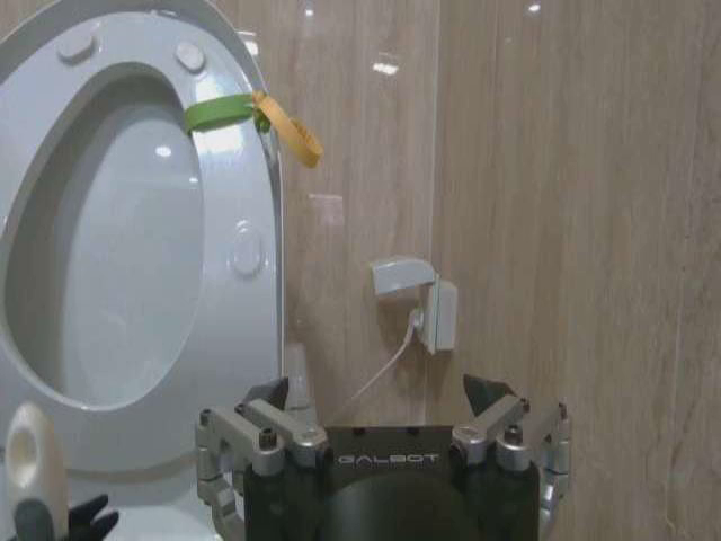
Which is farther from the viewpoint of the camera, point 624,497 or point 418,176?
point 418,176

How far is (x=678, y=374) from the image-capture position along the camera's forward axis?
0.295 m

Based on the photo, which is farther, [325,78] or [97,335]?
[325,78]

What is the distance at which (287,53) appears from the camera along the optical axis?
2.480ft

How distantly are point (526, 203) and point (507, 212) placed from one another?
0.050 m

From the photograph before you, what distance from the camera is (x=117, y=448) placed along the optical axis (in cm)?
35.8

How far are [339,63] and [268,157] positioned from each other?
405mm

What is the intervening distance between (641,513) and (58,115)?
67.6 cm

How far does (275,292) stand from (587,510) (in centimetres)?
37.3

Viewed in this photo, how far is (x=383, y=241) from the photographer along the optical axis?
774 mm

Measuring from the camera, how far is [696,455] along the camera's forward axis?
0.280 metres

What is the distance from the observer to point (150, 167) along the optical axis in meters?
0.465

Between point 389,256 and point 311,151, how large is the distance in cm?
36.7

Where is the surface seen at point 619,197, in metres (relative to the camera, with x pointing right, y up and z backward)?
(0.246, 0.058, -0.359)

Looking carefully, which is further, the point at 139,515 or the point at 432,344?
the point at 432,344

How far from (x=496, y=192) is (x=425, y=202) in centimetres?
20.3

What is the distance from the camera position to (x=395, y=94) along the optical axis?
787 millimetres

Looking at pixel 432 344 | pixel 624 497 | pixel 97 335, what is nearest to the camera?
pixel 624 497

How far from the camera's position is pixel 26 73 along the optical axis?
1.407ft

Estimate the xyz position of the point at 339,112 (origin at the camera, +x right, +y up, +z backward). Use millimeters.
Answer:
(-58, 259, -770)

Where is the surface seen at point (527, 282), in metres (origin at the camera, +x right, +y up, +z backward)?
(0.222, -0.006, -0.509)

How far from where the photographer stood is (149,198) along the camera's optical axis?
461 mm

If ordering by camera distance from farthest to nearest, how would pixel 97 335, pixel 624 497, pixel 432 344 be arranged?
pixel 432 344 > pixel 97 335 > pixel 624 497
